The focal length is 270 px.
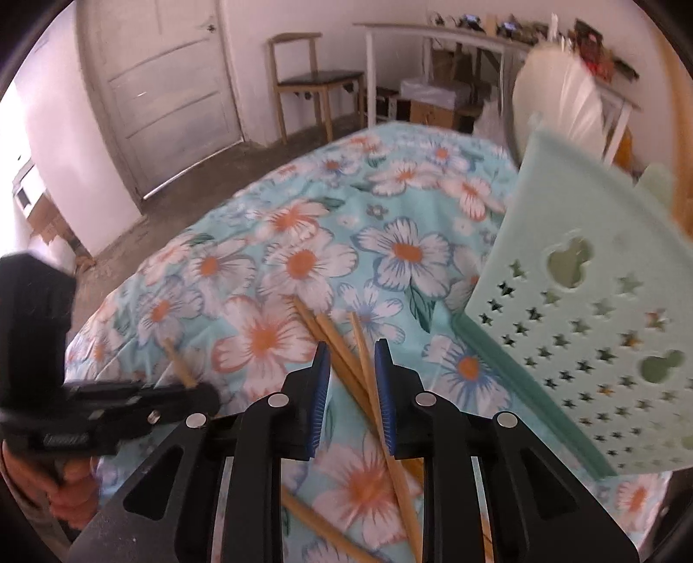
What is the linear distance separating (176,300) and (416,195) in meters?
0.208

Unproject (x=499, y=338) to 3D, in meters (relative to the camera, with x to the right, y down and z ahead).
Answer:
(0.081, 0.030, 0.131)

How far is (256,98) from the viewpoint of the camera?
1.179 m

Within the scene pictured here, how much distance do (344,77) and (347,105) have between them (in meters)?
0.607

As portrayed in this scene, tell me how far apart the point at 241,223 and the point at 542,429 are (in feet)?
0.896

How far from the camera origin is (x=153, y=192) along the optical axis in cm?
122.2

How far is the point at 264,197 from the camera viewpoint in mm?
242

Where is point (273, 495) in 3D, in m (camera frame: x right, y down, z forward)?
(-0.018, 0.047, 0.043)

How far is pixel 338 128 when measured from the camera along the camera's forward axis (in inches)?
59.64

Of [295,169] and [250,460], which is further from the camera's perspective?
[295,169]

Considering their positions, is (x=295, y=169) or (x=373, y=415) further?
(x=295, y=169)

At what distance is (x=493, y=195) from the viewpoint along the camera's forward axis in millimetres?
217

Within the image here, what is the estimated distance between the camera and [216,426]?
67 millimetres

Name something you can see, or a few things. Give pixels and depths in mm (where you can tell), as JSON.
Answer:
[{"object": "wooden chair", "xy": [316, 87], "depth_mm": 1000}, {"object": "mint-green perforated utensil holder", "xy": [607, 325]}, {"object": "door", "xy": [173, 87]}, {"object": "shelf table", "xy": [477, 43]}]

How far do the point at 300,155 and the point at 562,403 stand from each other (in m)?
1.471

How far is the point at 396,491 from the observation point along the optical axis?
0.332 feet

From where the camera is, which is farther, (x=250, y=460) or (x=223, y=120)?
(x=223, y=120)

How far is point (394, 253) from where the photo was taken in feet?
0.583
